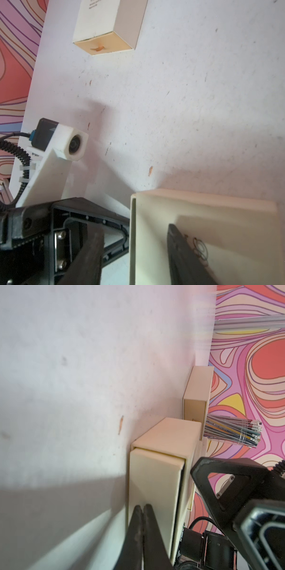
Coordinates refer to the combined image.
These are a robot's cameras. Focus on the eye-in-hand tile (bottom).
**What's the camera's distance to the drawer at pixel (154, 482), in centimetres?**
Looks like 9.3 centimetres.

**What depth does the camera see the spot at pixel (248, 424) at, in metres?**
About 0.486 metres from the camera.

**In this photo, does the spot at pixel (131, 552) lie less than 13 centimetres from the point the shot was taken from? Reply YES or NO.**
YES.

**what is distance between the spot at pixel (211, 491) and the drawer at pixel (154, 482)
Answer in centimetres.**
Around 7.0 centimetres.

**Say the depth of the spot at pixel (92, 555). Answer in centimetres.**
It's about 7.9 centimetres away.

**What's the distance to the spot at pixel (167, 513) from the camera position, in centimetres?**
It's roughly 9.4 centimetres from the lens.

